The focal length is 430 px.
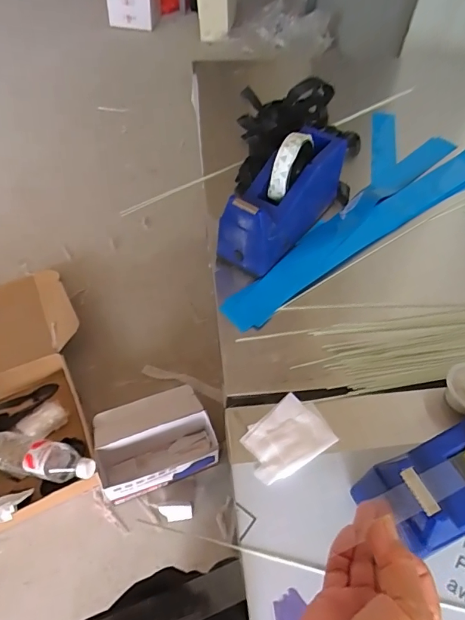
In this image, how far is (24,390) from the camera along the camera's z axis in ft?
2.995

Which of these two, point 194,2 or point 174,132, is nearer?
point 174,132

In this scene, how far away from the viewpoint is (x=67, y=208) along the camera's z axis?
1.235 m

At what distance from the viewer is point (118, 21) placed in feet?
6.633

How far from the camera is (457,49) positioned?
1.095m

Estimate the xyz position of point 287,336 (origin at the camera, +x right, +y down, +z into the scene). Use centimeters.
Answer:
(6.2, 3.0, 48.7)

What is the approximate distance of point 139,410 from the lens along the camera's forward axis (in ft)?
2.754

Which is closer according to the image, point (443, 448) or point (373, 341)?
point (443, 448)

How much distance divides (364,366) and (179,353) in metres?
0.597

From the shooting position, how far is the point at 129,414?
2.743 ft

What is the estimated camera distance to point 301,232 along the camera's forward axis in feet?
1.883

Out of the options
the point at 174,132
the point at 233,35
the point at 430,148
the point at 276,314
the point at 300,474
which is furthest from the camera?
the point at 233,35

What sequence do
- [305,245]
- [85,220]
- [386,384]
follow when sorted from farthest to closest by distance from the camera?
1. [85,220]
2. [305,245]
3. [386,384]

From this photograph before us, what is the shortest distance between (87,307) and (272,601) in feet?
2.793

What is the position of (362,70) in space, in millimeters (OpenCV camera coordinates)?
(321, -594, 1069)

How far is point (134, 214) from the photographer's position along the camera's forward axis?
124.0 centimetres

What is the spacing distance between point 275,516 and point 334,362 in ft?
0.557

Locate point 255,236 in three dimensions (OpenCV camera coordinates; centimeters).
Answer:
(2.6, -8.5, 49.7)

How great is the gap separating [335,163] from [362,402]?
0.976 feet

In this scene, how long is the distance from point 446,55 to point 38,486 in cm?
137.0

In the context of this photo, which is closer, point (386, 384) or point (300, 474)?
point (300, 474)

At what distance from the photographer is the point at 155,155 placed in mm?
1603

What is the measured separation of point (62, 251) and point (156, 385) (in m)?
0.501
